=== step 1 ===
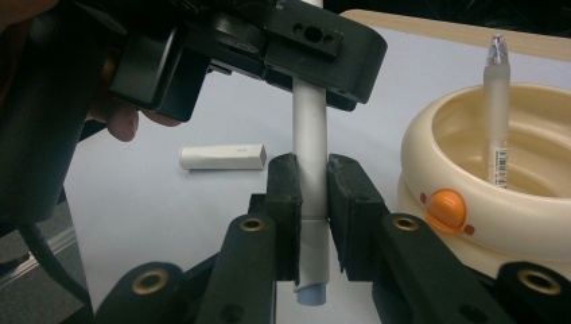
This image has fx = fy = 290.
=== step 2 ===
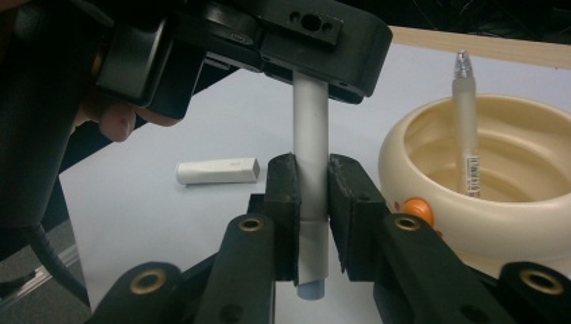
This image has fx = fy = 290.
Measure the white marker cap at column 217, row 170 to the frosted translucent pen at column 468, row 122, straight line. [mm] 224 mm.
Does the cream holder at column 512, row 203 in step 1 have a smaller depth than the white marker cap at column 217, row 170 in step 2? Yes.
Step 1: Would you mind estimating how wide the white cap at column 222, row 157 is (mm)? 23 mm.
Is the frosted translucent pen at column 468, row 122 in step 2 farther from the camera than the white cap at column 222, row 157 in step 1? No.
